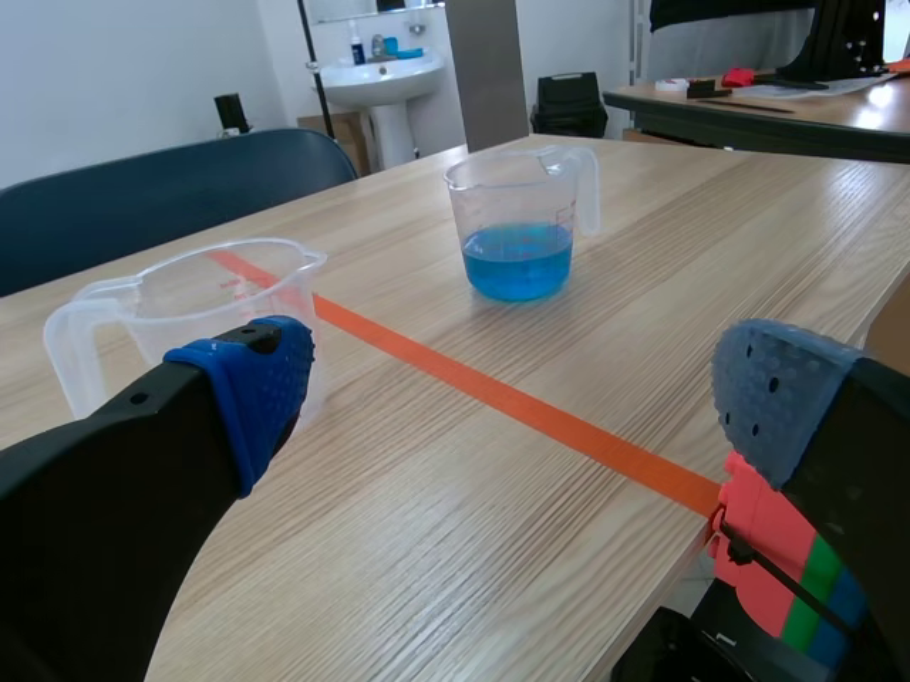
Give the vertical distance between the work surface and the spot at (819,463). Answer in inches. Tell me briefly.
Relative to the work surface, the height of the spot at (819,463) is 4.7 inches.
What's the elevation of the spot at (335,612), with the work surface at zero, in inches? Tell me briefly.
Measured up from the work surface, the spot at (335,612) is at 0.0 inches.
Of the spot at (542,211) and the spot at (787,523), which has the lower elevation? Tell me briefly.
Of the spot at (542,211) and the spot at (787,523), the spot at (787,523) is lower.
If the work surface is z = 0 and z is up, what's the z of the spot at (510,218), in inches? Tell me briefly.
Measured up from the work surface, the spot at (510,218) is at 2.6 inches.
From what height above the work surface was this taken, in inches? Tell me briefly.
The lens's height over the work surface is 7.3 inches.
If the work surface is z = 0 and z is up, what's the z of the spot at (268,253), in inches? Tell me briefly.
Measured up from the work surface, the spot at (268,253) is at 3.2 inches.
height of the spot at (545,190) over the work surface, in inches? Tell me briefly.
Relative to the work surface, the height of the spot at (545,190) is 3.2 inches.
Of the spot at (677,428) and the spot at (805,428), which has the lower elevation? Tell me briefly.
The one that's lower is the spot at (677,428).
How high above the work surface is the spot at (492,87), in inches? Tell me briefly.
Relative to the work surface, the height of the spot at (492,87) is 5.5 inches.
